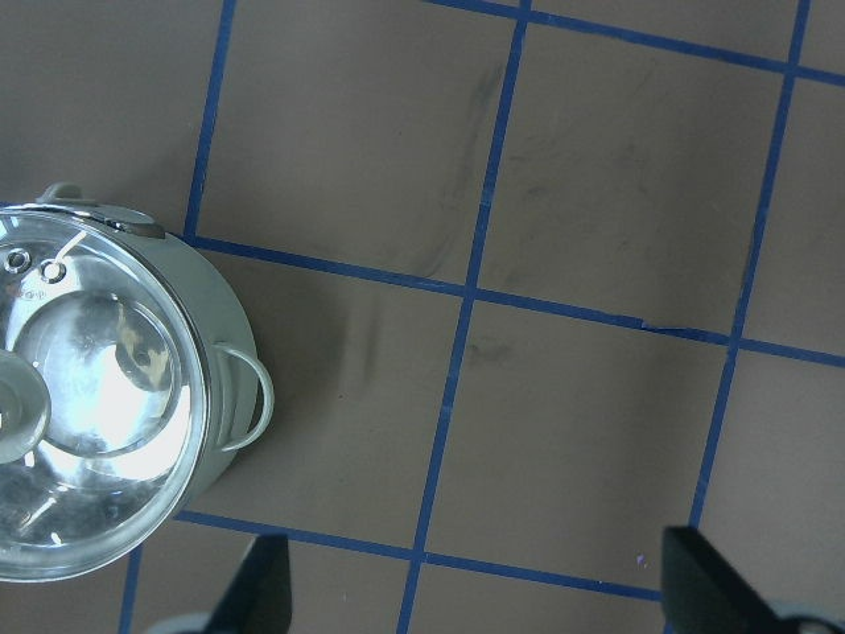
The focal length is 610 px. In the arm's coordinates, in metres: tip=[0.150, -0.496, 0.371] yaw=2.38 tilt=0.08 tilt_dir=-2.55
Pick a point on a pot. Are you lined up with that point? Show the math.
Pot: pixel (134, 375)
Going straight down, the gripper lands at: (434, 376)
Offset right in the picture ≈ -0.240 m
Offset up in the picture ≈ 0.009 m
Picture right, in the arm's axes = (cos(yaw), sin(yaw)) = (cos(2.38), sin(2.38)) = (-0.724, 0.690)
Picture up, in the arm's axes = (-sin(yaw), cos(yaw)) = (-0.690, -0.724)
Move = offset right × picture right + offset up × picture up = -0.240 × (-0.724, 0.690) + 0.009 × (-0.690, -0.724) = (0.168, -0.172) m
Target = tip + move = (0.150, -0.496) + (0.168, -0.172) = (0.318, -0.668) m
Distance to move = √(0.168² + (-0.172)²) = 0.240 m
Lined up (within 0.02 m)? 0.240 ≥ 0.02, so no
